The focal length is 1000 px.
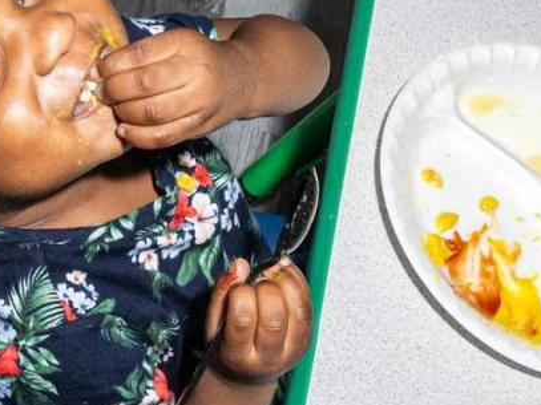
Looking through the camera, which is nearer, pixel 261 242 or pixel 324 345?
pixel 324 345

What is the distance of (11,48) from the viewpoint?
0.75 metres

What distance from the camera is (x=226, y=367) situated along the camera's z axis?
2.63 feet

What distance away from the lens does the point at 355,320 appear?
83 cm

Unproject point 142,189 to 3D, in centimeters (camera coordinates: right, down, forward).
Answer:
(-12, -1, 97)

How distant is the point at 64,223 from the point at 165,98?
174 mm

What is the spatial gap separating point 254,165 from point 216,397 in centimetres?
51

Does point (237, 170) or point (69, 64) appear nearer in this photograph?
point (69, 64)

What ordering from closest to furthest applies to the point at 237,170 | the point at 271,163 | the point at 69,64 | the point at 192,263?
1. the point at 69,64
2. the point at 192,263
3. the point at 271,163
4. the point at 237,170

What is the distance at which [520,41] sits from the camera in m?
0.96

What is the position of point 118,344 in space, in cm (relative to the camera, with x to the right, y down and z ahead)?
(-13, 12, 85)

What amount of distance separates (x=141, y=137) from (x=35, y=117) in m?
0.09

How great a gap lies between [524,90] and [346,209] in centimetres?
22

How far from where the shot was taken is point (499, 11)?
961 millimetres

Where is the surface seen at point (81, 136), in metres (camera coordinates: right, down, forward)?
(-0.15, -0.05, 0.79)

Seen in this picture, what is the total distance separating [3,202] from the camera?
2.66ft

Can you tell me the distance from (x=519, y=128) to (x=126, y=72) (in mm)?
382

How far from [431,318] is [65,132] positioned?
1.10 ft

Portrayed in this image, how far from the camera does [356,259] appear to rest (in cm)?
85

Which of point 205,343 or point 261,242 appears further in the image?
point 261,242

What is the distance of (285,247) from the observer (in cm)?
84

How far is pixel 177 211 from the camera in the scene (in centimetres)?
95

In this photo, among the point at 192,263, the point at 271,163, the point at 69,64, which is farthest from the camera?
the point at 271,163
